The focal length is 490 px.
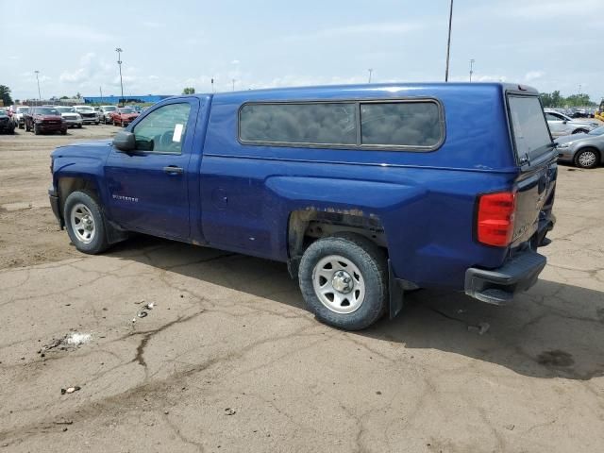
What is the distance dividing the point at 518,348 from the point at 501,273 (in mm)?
864

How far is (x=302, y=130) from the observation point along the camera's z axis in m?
4.07

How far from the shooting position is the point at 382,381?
10.8 ft

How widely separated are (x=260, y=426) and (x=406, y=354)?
135cm

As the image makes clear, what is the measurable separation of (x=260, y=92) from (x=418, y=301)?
2.46 metres

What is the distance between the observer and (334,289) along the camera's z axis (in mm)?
4031

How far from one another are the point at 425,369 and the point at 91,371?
2335 millimetres

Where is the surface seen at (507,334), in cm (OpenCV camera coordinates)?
(169, 89, 402)

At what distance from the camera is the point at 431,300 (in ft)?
15.4

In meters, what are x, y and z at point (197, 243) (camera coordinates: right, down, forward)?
(-1.05, 0.18, 4.91)

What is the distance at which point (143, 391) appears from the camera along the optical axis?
314cm

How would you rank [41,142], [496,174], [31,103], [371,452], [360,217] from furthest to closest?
[31,103] > [41,142] > [360,217] > [496,174] > [371,452]

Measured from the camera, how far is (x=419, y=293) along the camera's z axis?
484cm

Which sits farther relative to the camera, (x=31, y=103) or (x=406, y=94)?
(x=31, y=103)

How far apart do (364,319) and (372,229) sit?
715 millimetres

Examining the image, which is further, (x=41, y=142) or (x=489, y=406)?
(x=41, y=142)

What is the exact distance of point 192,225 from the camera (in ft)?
15.7

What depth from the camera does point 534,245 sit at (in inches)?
164

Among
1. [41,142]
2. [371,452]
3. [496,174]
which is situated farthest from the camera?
[41,142]

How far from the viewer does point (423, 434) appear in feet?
9.05

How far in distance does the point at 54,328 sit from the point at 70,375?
82cm

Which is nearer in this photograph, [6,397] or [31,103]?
[6,397]

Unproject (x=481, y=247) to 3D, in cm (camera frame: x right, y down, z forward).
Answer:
(121, 14, 329)
